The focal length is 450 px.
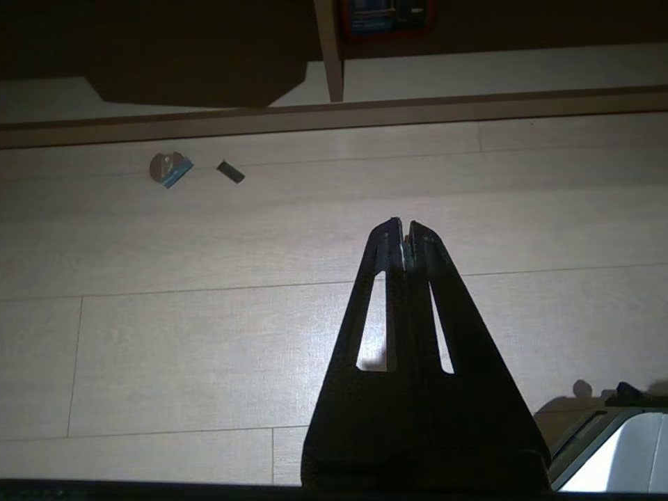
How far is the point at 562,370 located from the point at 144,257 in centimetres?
63.2

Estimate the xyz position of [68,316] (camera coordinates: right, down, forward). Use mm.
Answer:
(-392, 97, 693)

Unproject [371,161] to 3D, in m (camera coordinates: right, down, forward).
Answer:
(0.059, -0.142, 0.716)

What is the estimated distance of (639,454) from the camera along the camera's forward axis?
1.173ft

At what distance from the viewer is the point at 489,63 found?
658mm

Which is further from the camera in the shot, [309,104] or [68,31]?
[68,31]

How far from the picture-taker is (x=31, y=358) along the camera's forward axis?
0.682 meters

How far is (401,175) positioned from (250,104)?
24.9 cm

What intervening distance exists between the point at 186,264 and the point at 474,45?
1.783 feet

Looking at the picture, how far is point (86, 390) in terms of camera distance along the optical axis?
65.9 cm

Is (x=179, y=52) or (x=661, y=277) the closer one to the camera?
(x=661, y=277)

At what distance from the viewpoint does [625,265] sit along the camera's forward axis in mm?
641

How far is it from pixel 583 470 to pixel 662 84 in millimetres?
569

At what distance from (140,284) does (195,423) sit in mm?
220

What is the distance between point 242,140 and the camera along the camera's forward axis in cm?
74.4

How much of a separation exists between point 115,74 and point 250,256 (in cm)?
34.0

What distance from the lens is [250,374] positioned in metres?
0.643

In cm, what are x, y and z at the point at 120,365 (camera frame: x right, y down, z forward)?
(-30.5, 16.5, 66.4)

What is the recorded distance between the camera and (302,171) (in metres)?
0.721

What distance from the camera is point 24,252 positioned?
727 mm

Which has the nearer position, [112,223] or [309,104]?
[309,104]
